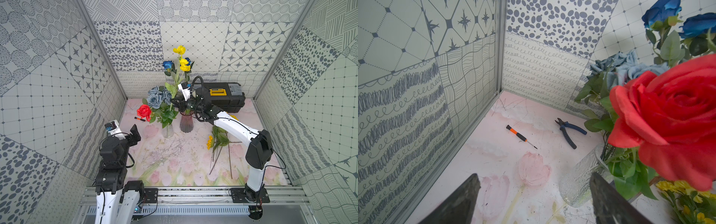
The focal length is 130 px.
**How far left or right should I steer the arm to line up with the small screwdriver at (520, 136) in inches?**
left by 2.1

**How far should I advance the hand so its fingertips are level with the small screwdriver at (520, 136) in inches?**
12.7

